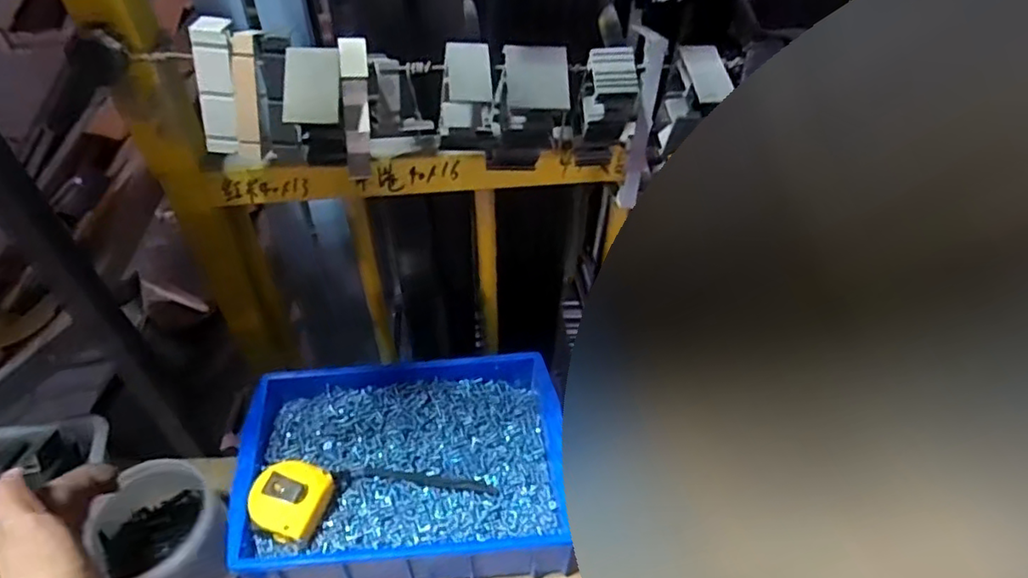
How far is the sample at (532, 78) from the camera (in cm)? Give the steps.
Edge pixels: (503, 78), (568, 78)
Actual size ≈ 4.9 cm
Size in pixels = 568 - 503 = 65 px
Focal length ≈ 620 px
Distance from the camera = focal length · actual size / size in pixels = 620 · 4.9 / 65 = 46.7 cm
